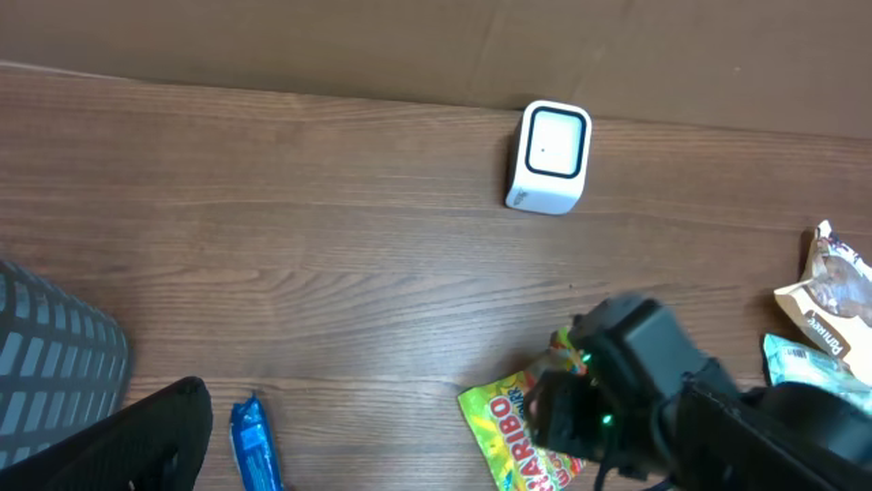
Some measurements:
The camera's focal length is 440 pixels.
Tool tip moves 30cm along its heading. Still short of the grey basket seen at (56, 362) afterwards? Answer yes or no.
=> No.
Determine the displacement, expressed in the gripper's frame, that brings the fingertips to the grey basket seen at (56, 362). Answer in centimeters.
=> Shift 28.3cm left, 14.7cm down and 18.1cm forward.
